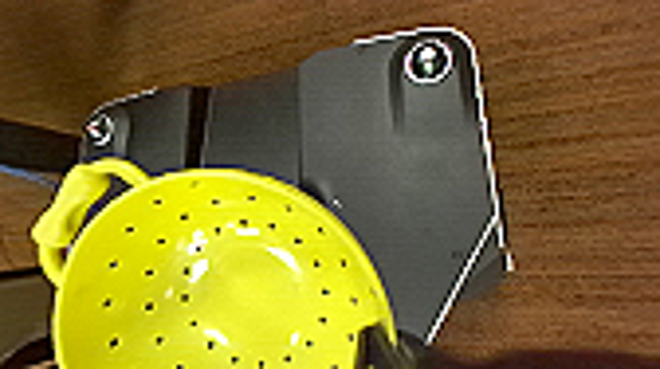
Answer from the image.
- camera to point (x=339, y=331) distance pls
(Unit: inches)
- 5.8 in
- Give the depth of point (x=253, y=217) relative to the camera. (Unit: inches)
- 5.9 in
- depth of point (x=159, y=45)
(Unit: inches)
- 33.7 in
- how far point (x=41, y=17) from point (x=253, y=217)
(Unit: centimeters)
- 125.3 cm
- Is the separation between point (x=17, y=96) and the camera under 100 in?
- yes
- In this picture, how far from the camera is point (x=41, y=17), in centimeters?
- 100.0 cm
